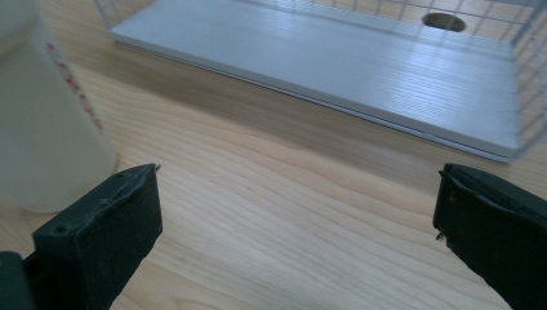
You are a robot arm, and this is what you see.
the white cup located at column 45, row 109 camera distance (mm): 140
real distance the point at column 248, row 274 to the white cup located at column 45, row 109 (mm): 137
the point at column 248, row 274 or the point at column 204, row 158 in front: point at column 248, row 274
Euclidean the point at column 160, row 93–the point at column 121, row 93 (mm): 37
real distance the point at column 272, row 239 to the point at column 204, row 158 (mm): 82
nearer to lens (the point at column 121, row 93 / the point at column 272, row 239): point at column 272, row 239
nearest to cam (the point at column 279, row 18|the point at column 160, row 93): point at column 160, row 93
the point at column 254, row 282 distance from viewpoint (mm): 159
